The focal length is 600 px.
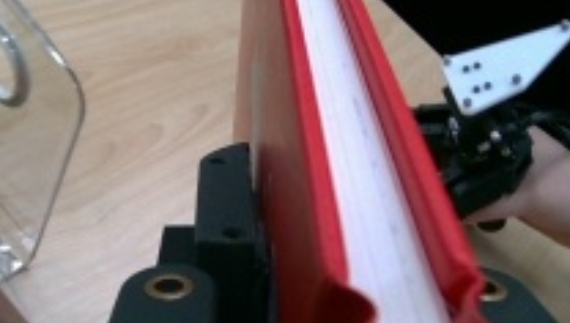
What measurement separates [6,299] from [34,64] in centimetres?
9.7

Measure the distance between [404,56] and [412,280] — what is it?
0.62 m

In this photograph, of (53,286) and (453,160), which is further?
(453,160)

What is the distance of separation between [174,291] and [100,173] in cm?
31.8

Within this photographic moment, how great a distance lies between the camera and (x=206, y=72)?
49.0 cm

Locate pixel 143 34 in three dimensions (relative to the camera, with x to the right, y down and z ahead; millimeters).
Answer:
(-116, -104, 482)

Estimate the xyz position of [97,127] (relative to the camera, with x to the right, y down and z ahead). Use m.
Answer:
(-0.130, -0.024, 0.401)

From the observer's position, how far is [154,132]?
1.386ft

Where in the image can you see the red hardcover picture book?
(332, 132)

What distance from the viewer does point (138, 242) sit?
36.1 centimetres

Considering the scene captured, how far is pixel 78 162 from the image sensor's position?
0.38 metres

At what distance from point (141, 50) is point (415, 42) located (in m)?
0.34

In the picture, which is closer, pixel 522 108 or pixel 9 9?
pixel 9 9

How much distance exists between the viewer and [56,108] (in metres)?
0.24

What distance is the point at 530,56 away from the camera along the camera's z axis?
1.282 feet

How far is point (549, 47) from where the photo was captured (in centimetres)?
39.0

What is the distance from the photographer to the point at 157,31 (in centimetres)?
49.3
